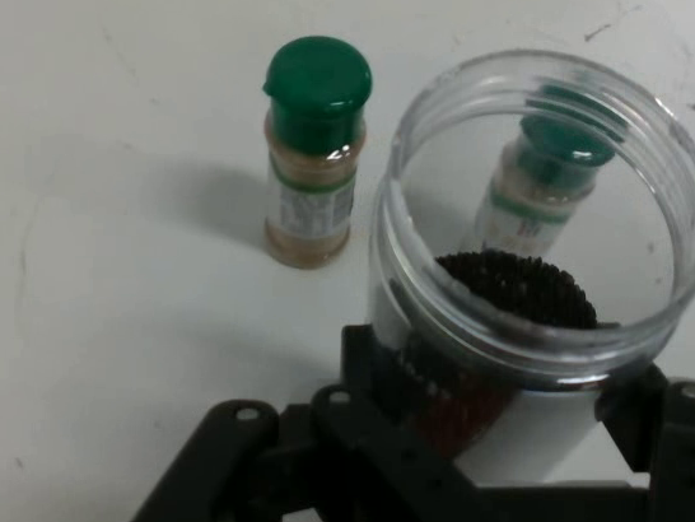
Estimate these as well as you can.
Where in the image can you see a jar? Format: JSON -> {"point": [551, 227]}
